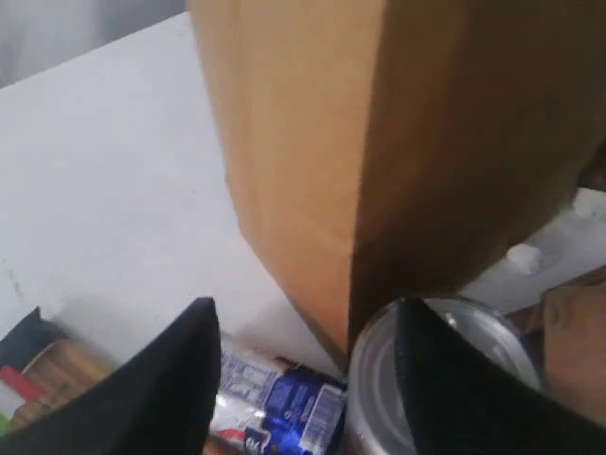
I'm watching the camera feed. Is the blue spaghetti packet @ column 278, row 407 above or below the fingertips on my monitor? below
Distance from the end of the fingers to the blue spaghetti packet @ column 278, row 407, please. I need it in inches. 5.7
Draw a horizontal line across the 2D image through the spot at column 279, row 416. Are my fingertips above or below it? above
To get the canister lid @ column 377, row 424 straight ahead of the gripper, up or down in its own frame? down
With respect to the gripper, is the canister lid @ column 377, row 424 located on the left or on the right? right
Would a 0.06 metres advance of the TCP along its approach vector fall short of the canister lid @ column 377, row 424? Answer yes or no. no
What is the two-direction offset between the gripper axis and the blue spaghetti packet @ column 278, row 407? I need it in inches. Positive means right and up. (-0.5, -4.4)
